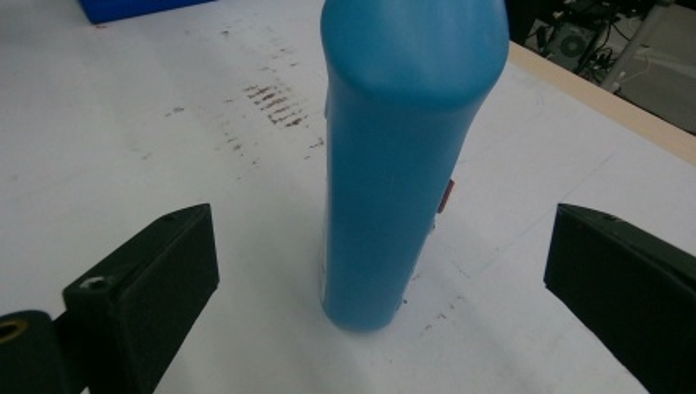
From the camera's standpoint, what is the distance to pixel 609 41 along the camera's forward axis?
1.302 meters

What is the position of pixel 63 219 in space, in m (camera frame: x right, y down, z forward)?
(-0.189, 0.015, 0.235)

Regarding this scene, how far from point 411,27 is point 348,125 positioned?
28mm

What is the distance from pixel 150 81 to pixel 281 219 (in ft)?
0.686

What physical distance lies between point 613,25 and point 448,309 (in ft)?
4.959

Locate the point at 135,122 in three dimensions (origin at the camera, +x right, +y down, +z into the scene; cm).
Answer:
(-17.8, -6.2, 29.9)

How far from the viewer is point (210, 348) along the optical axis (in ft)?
0.624

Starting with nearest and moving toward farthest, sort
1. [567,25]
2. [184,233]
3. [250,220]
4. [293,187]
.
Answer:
[184,233] < [250,220] < [293,187] < [567,25]

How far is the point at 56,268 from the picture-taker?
213 millimetres

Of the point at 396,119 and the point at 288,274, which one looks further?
the point at 288,274

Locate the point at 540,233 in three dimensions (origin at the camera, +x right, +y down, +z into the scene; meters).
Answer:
(0.138, 0.027, 0.252)

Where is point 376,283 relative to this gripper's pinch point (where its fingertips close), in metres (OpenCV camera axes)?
(0.003, 0.030, 0.036)

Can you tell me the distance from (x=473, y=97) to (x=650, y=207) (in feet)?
0.928

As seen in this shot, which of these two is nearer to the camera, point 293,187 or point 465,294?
point 465,294

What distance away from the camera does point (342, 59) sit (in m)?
0.086

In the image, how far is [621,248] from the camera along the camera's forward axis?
2.81 inches

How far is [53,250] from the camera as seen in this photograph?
0.220m

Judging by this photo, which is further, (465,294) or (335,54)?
(465,294)

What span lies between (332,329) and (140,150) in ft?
0.675

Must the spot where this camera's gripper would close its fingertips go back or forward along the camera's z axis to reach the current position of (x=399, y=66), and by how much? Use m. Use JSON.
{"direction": "back", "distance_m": 0.031}

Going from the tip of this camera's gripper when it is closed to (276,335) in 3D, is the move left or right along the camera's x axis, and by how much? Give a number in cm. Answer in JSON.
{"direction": "left", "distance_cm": 4.8}

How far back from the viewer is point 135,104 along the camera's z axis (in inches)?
12.36

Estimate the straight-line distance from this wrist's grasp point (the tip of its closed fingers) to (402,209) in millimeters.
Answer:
9

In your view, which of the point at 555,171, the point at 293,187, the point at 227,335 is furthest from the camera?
the point at 555,171

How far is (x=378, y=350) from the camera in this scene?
0.195m

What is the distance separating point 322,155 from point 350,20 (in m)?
0.205

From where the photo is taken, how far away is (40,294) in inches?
7.98
